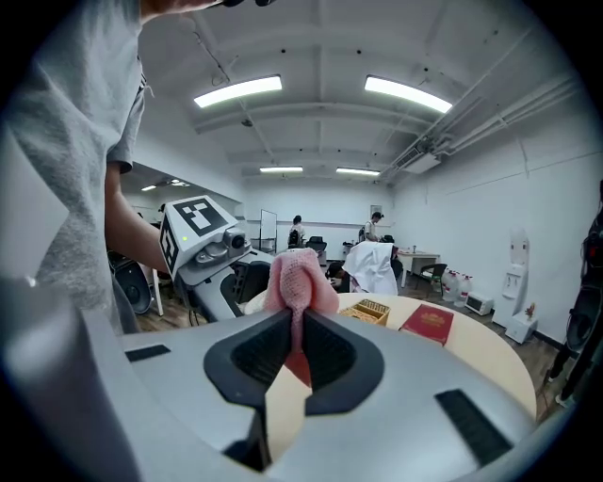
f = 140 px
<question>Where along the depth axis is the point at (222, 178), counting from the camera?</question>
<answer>3.83 m.</answer>
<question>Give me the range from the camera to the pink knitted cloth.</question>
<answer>The camera is 0.11 m from the pink knitted cloth.</answer>
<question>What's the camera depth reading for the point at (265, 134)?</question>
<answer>3.06 m or so.</answer>
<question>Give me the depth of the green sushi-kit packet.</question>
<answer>The camera can't see the green sushi-kit packet from here.</answer>
